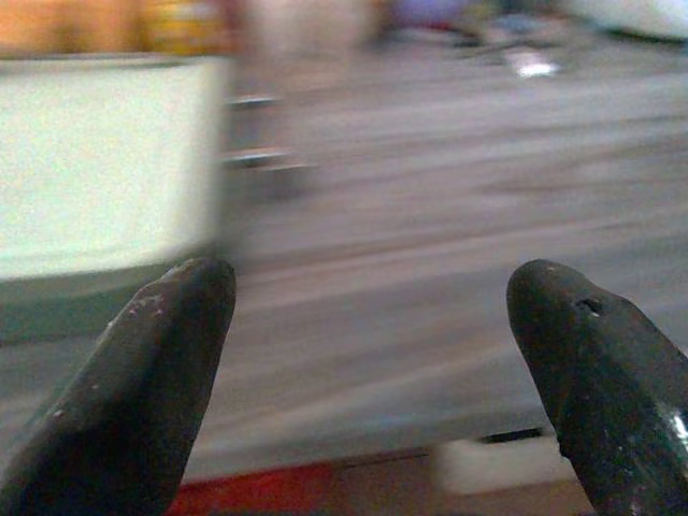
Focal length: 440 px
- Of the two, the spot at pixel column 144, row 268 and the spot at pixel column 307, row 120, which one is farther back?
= spot at pixel column 307, row 120
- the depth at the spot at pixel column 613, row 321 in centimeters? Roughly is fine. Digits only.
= 7
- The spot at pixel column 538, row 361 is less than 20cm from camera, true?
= yes
